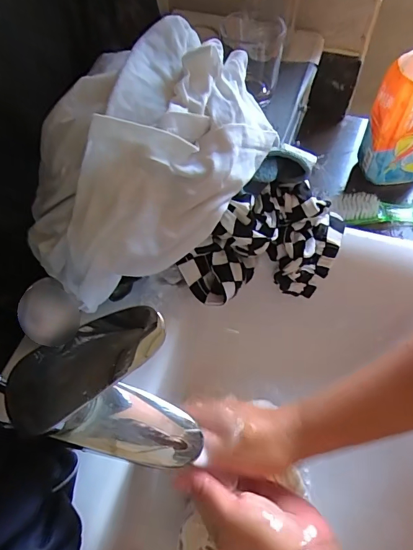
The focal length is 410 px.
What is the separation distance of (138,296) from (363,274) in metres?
0.246

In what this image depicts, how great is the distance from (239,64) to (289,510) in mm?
362

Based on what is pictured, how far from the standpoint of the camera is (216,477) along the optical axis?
0.315 meters

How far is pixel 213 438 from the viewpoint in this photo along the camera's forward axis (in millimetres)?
319

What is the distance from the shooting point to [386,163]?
0.573 meters

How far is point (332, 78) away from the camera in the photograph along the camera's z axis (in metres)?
0.643

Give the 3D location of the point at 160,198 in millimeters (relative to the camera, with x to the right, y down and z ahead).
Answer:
(-36, -60, 323)

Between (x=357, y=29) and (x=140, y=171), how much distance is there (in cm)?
48.4

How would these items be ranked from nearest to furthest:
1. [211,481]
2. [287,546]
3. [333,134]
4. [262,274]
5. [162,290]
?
[287,546], [211,481], [162,290], [262,274], [333,134]

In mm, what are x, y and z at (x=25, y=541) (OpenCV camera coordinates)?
(-106, 156, 242)

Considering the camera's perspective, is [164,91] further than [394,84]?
No

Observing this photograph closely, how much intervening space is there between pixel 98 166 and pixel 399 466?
0.376m

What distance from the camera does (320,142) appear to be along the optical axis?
0.684 metres

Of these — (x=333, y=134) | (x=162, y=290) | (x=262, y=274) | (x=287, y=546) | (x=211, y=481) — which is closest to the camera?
(x=287, y=546)

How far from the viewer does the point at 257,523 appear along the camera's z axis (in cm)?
27.5

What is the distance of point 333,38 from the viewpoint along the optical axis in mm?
679

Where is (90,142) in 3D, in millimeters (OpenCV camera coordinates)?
(-82, -94, 292)

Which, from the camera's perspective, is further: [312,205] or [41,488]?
[312,205]

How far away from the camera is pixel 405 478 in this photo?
381 mm

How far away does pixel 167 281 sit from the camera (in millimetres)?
398

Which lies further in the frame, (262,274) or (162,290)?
(262,274)

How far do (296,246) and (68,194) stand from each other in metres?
0.229

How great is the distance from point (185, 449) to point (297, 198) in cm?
25.3
